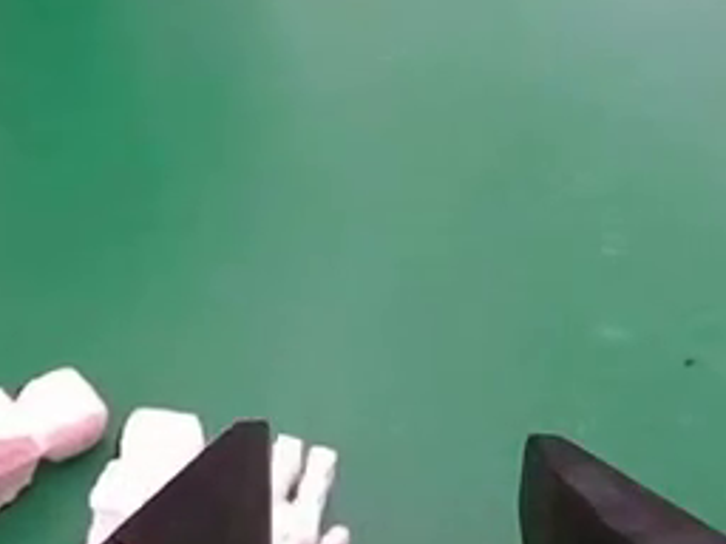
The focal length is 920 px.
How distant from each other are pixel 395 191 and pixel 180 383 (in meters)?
0.064

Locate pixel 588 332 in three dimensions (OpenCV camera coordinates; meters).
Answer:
(0.040, 0.011, 0.166)

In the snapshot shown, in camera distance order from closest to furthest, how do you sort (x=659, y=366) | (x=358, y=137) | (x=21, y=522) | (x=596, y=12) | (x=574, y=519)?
(x=574, y=519)
(x=21, y=522)
(x=659, y=366)
(x=358, y=137)
(x=596, y=12)

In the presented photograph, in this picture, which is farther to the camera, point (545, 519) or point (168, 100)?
point (168, 100)

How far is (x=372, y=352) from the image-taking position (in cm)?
15.9

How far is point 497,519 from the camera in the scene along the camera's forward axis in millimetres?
138

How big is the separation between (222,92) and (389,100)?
38 millimetres

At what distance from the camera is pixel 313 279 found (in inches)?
6.71

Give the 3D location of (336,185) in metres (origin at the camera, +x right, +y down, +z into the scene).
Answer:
(-0.006, -0.017, 0.189)

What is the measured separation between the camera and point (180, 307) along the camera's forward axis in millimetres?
163

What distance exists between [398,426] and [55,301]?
0.214ft

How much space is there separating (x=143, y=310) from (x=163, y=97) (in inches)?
2.51

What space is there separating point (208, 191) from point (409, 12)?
8.3 centimetres

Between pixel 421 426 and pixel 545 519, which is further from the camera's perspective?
pixel 421 426

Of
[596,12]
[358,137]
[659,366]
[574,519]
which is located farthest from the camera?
[596,12]

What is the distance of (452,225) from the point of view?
0.183 m

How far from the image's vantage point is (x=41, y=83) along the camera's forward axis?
0.206m

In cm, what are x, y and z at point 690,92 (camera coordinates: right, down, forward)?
(7.6, -4.2, 22.2)

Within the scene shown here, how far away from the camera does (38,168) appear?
0.187m

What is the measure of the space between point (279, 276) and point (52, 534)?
6.2 centimetres

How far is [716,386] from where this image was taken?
0.160m

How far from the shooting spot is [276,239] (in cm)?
17.7

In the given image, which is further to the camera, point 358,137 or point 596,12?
point 596,12
